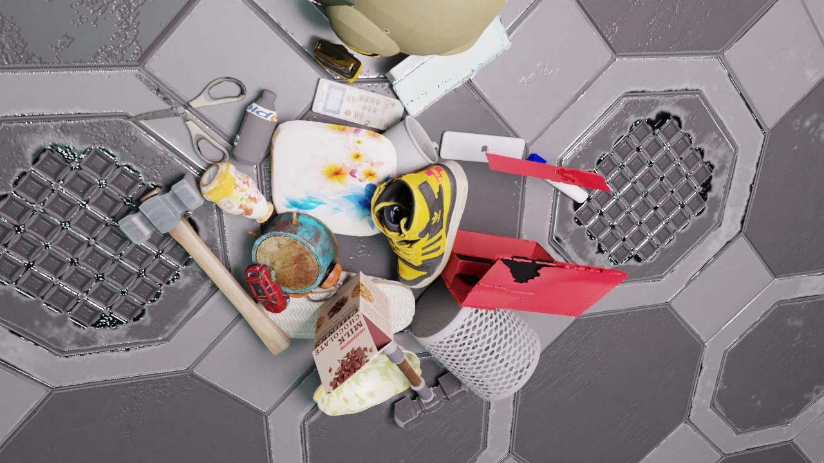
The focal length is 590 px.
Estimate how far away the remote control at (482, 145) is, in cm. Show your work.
Edge pixels: (440, 145), (524, 153)
True size across the view ≈ 14.0 cm
Size in the image = sqrt((524 - 440)^2 + (153 - 145)^2) = 84 px
Distance from the camera = focal length * true size / size in the image = 590 * 14.0 / 84 = 98.3 cm
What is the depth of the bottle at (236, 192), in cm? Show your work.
Edge pixels: (205, 171), (269, 217)
True size across the view ≈ 11.7 cm
Size in the image = sqrt((269 - 205)^2 + (217 - 171)^2) = 79 px
Distance from the camera = focal length * true size / size in the image = 590 * 11.7 / 79 = 87.4 cm
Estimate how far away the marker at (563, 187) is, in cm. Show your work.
Edge pixels: (527, 157), (585, 201)
True size across the view ≈ 12.7 cm
Size in the image = sqrt((585 - 527)^2 + (201 - 157)^2) = 73 px
Distance from the camera = focal length * true size / size in the image = 590 * 12.7 / 73 = 102.6 cm
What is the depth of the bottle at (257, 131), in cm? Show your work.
Edge pixels: (270, 90), (243, 163)
True size across the view ≈ 11.3 cm
Size in the image = sqrt((270 - 243)^2 + (163 - 90)^2) = 78 px
Distance from the camera = focal length * true size / size in the image = 590 * 11.3 / 78 = 85.5 cm
